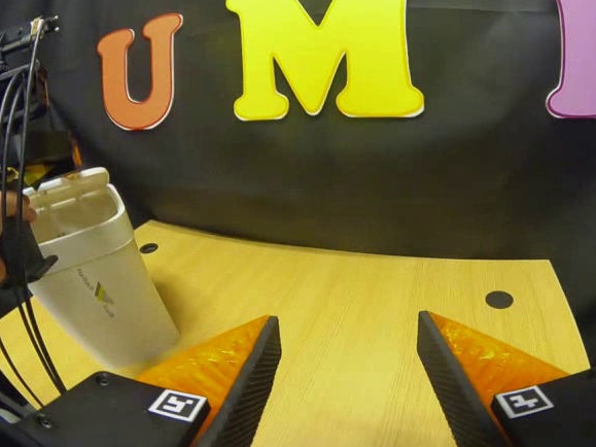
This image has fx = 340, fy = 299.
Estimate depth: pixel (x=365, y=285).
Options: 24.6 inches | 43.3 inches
24.6 inches

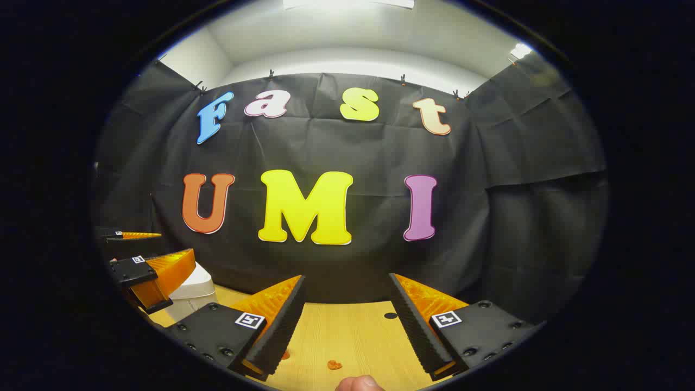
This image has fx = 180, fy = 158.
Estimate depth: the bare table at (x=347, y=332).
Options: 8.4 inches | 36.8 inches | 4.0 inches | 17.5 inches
17.5 inches

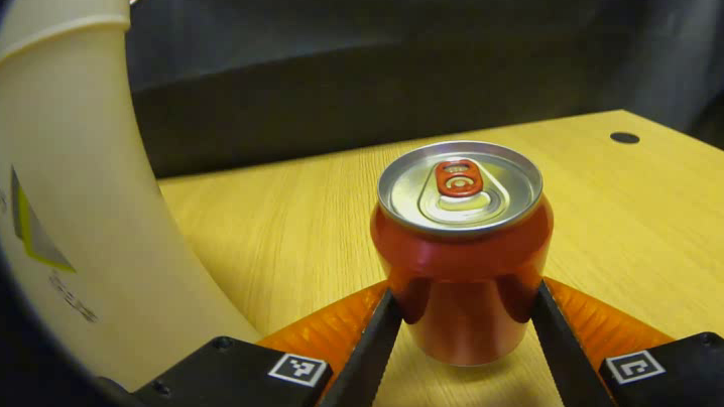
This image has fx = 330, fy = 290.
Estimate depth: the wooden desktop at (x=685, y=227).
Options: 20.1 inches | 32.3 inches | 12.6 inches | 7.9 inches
7.9 inches

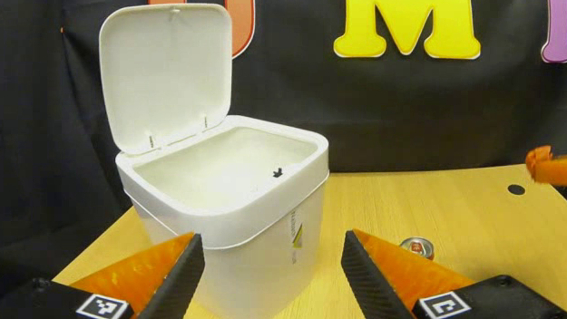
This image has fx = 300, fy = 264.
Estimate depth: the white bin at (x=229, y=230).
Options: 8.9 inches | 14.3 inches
8.9 inches

